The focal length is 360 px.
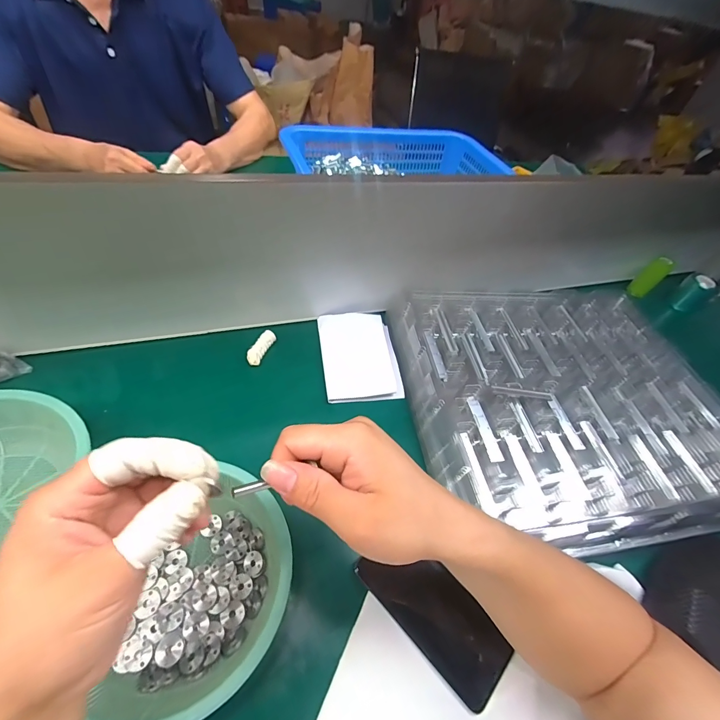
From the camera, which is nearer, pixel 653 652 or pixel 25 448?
pixel 653 652

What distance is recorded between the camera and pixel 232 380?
480 mm

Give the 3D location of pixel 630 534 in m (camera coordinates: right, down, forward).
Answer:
(0.285, 0.184, 0.373)

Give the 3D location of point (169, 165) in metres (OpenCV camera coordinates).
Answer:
(-0.370, -0.378, 0.690)

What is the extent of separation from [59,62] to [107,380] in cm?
74.5

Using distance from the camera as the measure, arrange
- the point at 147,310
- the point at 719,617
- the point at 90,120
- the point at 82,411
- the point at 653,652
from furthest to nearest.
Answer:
the point at 90,120 → the point at 147,310 → the point at 82,411 → the point at 719,617 → the point at 653,652

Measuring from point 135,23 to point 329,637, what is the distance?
44.39 inches

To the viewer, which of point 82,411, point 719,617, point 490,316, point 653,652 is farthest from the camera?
point 490,316

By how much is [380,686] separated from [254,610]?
12.9 centimetres

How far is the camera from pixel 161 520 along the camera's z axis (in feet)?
0.582

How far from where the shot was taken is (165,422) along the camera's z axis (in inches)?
16.81

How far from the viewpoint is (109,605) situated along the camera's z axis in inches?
6.32

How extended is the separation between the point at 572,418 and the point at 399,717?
1.231 ft

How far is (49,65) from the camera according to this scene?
28.43 inches

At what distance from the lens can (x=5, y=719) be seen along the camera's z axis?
14.3 centimetres

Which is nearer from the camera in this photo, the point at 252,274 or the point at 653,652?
the point at 653,652

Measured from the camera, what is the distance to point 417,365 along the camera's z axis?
0.493 meters

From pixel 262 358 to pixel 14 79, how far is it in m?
0.831

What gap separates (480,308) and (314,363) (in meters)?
0.282

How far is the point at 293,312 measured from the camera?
0.557 meters

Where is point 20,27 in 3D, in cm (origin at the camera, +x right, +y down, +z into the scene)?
(-65.2, -63.9, 68.4)

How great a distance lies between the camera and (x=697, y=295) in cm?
75.8
